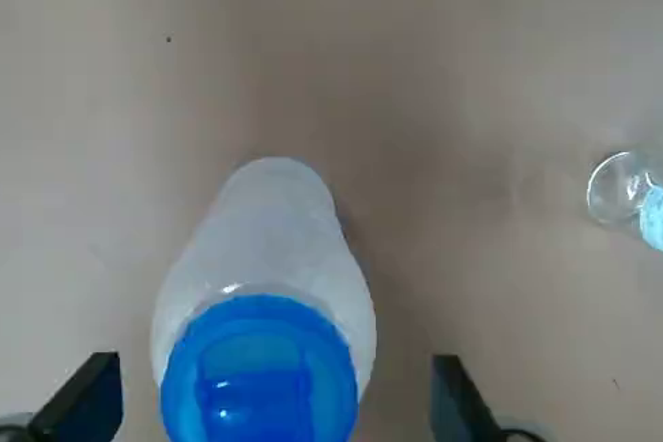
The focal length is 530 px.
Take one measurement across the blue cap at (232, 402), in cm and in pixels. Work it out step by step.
Real size ≈ 5.2 cm
Opposite edges: (161, 402), (357, 402)
Size in the image = 357 − 161 = 196 px
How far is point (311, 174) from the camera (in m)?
0.376
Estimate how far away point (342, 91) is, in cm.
38.6
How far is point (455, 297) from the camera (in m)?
0.421
